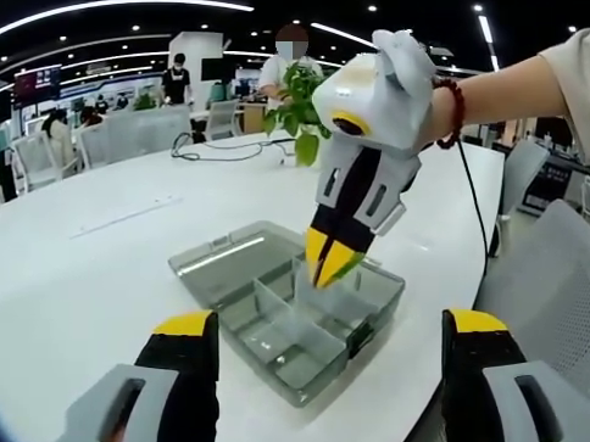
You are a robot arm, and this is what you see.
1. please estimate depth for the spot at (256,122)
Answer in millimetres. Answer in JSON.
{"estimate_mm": 4301}
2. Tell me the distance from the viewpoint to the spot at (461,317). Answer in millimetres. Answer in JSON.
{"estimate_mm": 89}
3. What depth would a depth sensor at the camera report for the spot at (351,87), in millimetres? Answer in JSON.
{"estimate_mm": 136}
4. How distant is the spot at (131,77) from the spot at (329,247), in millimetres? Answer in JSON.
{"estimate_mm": 6476}
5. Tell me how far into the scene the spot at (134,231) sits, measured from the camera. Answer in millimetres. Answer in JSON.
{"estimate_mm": 412}
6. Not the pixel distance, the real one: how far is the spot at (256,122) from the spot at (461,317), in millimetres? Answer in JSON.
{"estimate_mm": 4637}
